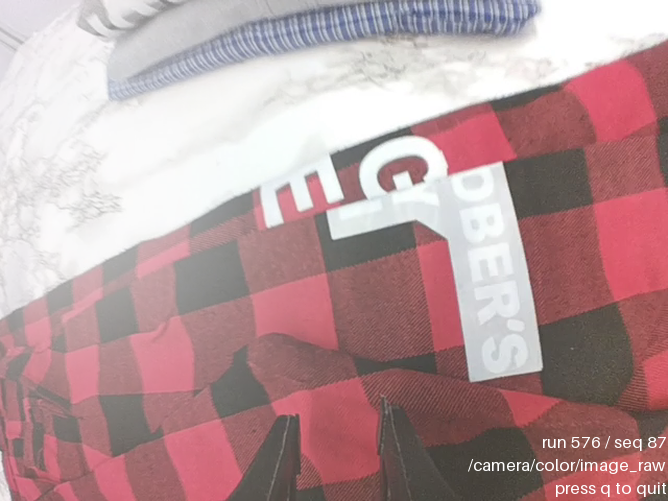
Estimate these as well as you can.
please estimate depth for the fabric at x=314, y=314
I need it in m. The estimated depth of the fabric at x=314, y=314 from the camera is 0.139 meters.
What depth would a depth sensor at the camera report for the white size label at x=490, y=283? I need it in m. Judging by eye, the white size label at x=490, y=283 is 0.117 meters from the camera.
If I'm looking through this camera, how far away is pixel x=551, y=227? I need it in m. The range from the camera to pixel x=551, y=227 is 0.110 meters.
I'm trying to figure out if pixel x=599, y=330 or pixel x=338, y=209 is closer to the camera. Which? From the camera's viewpoint, the closer of pixel x=599, y=330 and pixel x=338, y=209 is pixel x=599, y=330.
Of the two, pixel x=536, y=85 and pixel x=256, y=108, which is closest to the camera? Of pixel x=536, y=85 and pixel x=256, y=108, the one in front from the camera's view is pixel x=536, y=85.
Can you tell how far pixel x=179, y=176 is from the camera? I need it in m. Measured from the camera, pixel x=179, y=176 is 0.194 meters away.
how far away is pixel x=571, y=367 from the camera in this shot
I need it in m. Along the camera's viewing axis, pixel x=571, y=367 is 0.099 meters out.
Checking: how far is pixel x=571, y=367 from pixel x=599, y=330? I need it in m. The estimated distance from pixel x=599, y=330 to pixel x=571, y=367 is 0.017 meters.
